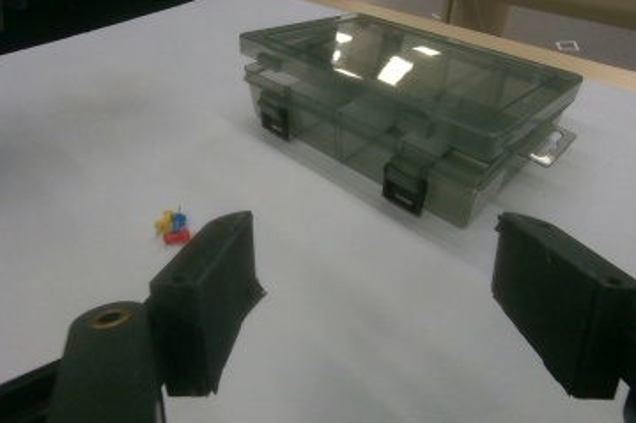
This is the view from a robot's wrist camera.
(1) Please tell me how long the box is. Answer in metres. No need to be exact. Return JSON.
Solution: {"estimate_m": 0.22}
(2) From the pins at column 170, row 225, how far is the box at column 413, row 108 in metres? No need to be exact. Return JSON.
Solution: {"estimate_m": 0.15}
